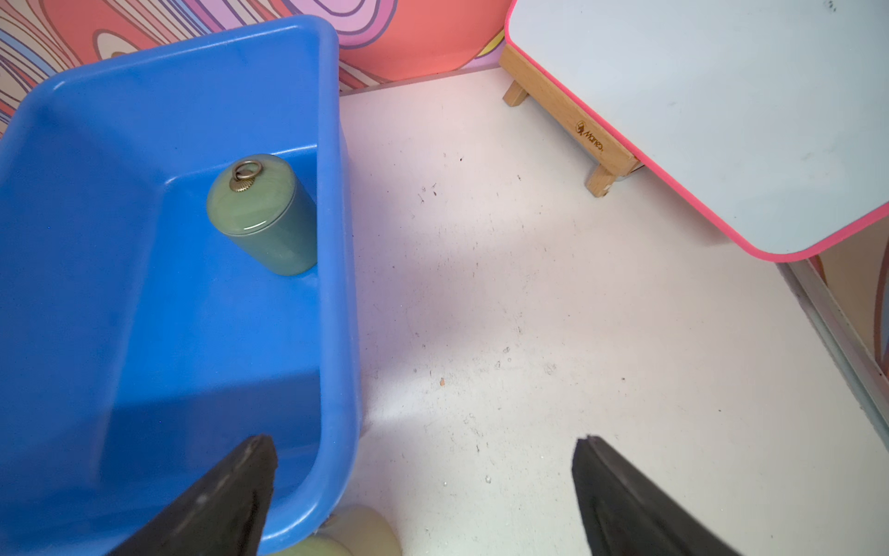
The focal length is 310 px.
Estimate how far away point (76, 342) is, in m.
0.290
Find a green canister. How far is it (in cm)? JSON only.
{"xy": [260, 205], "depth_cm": 26.3}
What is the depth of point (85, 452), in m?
0.278
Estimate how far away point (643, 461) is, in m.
0.239
